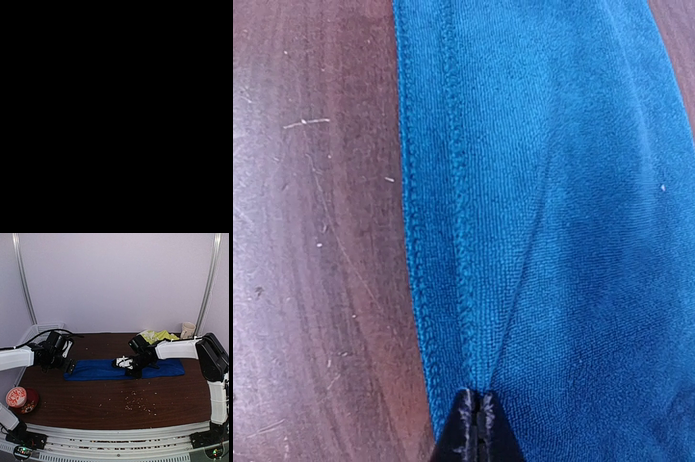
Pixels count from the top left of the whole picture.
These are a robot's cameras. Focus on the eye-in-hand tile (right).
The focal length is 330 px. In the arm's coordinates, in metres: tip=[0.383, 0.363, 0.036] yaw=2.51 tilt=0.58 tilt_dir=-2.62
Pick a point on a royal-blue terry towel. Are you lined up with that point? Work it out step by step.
Royal-blue terry towel: pixel (564, 221)
Going straight down, the gripper lands at: (464, 384)
Error right in the image ≈ 0.041 m
Error up in the image ≈ 0.061 m
Image right, in the arm's axes = (cos(yaw), sin(yaw)) = (cos(2.51), sin(2.51)) = (-0.807, 0.590)
Image up, in the arm's axes = (-sin(yaw), cos(yaw)) = (-0.590, -0.807)
Move = error right × image right + error up × image up = 0.041 × (-0.807, 0.590) + 0.061 × (-0.590, -0.807) = (-0.069, -0.025) m
New position = tip + move = (0.383, 0.363) + (-0.069, -0.025) = (0.314, 0.338) m
Distance to move = √((-0.069)² + (-0.025)²) = 0.073 m
Lined up (within 0.02 m)? 0.073 ≥ 0.02, so no
